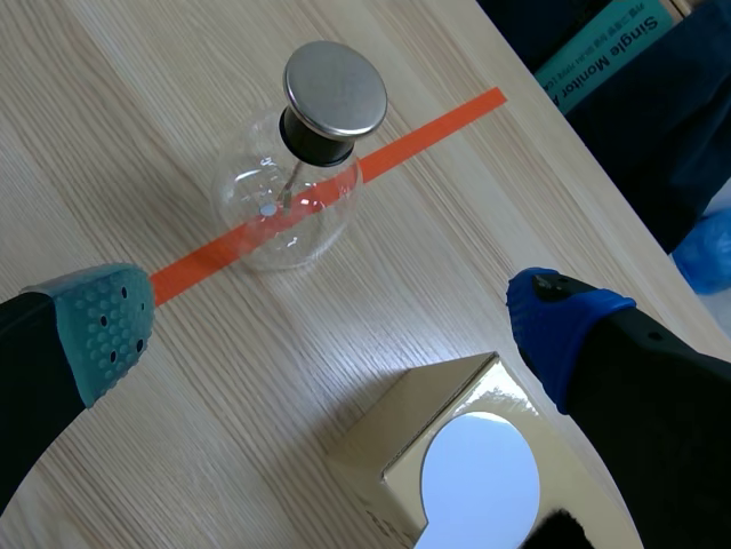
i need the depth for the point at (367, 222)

Approx. 0.367 m.

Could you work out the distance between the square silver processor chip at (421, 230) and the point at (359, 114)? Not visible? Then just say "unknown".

unknown

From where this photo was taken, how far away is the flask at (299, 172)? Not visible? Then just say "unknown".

Approx. 0.239 m.

